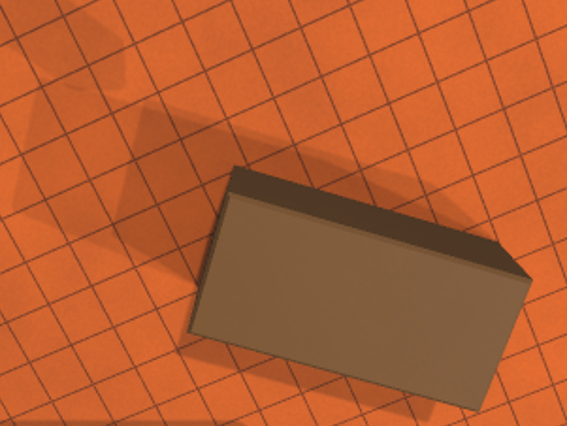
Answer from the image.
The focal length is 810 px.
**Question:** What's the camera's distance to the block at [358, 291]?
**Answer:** 162mm

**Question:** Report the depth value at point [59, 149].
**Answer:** 184mm

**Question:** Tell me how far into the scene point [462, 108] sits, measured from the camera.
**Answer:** 182mm

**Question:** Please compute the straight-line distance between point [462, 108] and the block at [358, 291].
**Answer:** 50mm

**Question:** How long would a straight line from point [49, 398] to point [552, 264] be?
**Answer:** 126mm

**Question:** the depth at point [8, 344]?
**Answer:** 195mm

